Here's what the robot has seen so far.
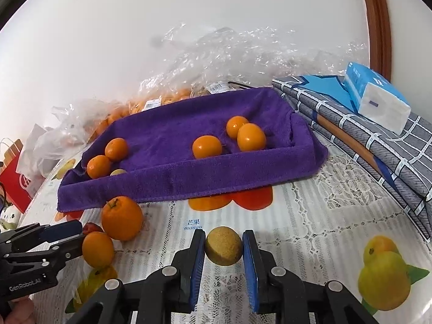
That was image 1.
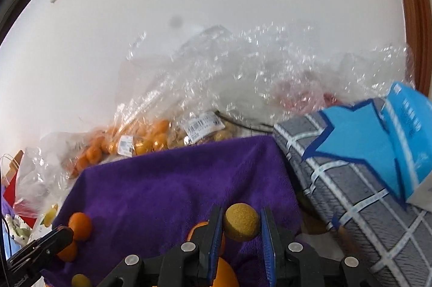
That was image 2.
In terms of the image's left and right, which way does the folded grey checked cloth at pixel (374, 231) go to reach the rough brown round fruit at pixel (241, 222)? left
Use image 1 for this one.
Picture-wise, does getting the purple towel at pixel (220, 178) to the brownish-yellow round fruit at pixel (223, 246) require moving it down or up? down
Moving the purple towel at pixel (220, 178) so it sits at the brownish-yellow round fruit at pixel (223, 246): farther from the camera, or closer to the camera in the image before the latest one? closer
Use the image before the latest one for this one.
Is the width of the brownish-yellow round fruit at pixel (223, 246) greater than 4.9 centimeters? no
